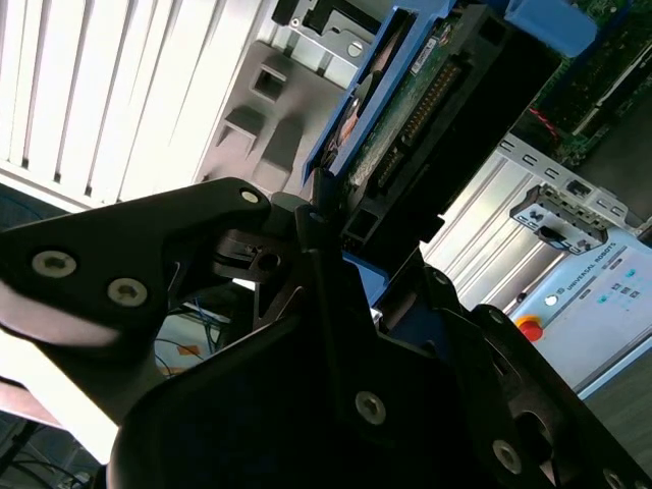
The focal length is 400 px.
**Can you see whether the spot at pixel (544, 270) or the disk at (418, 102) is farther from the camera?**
The spot at pixel (544, 270) is further.

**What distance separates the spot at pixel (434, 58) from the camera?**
The camera is 11.1 cm from the spot at pixel (434, 58).

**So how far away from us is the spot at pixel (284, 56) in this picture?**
Its depth is about 42.0 cm.

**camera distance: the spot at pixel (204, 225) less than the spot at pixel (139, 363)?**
No

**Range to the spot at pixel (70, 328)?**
The depth is 6.6 cm.

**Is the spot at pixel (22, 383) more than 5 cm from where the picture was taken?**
Yes

